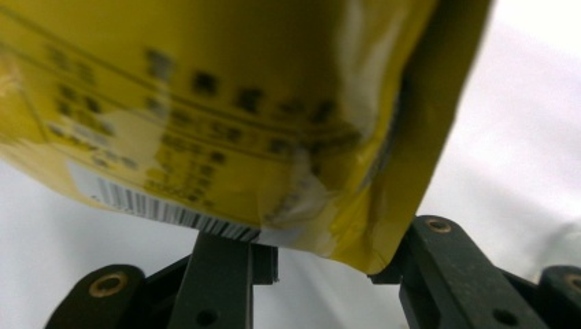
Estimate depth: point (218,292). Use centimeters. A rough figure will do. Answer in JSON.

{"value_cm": 5}

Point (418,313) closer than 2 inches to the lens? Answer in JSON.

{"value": false}

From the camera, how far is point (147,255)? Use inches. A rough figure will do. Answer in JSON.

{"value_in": 5}

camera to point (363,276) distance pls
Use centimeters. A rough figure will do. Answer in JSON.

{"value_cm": 12}

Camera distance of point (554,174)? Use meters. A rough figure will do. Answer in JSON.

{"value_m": 0.15}

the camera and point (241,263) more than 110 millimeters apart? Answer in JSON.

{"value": false}

